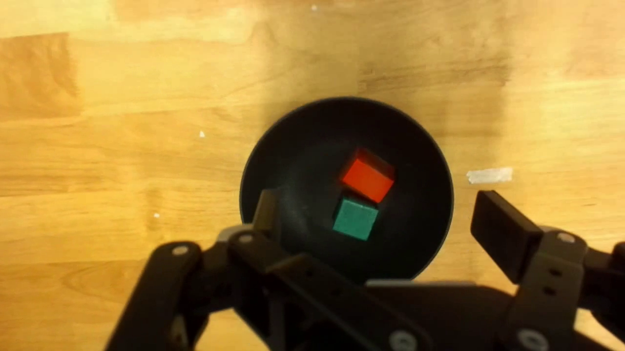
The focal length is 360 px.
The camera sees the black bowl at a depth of 0.33 m.
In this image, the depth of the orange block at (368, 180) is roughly 0.31 m.
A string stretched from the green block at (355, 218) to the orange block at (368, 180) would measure 0.04 m.
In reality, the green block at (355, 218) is 0.04 m wide.
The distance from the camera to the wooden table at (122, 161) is 0.36 m.
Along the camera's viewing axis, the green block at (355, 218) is 0.33 m out.
